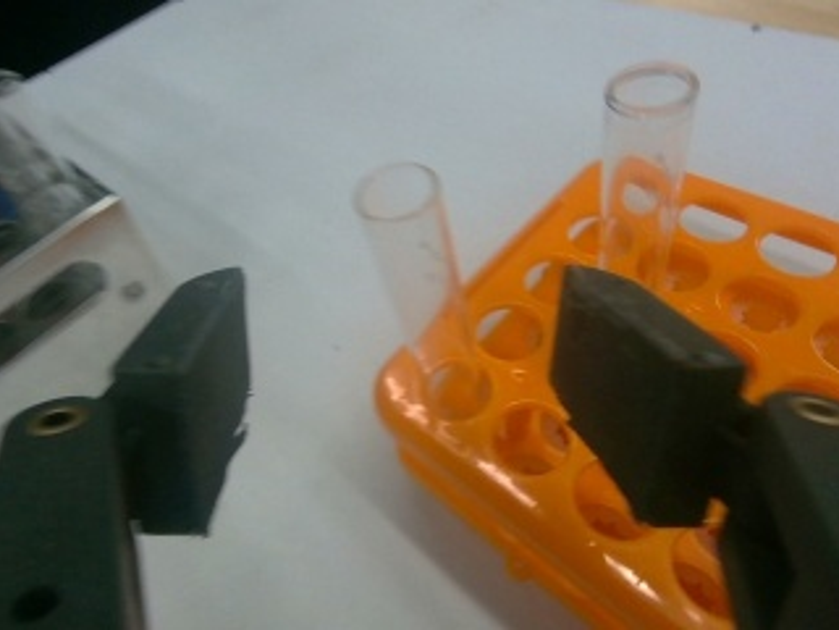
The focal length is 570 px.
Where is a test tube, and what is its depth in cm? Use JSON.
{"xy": [397, 195], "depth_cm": 10.1}
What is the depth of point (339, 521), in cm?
18.0
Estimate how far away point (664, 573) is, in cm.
11.3
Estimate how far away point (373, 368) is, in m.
0.214
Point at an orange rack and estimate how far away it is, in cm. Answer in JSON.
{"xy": [793, 282], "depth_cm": 14.7}
